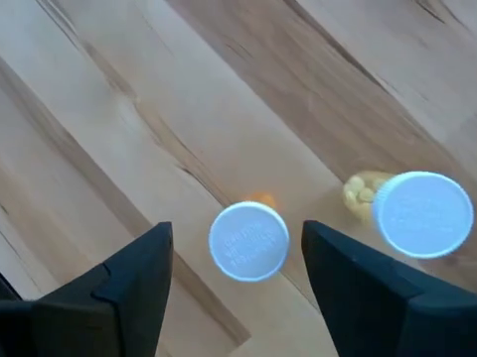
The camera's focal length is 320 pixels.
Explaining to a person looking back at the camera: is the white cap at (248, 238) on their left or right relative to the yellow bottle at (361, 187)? Right
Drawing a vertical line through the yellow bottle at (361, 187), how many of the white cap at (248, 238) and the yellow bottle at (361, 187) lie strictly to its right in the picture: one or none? None
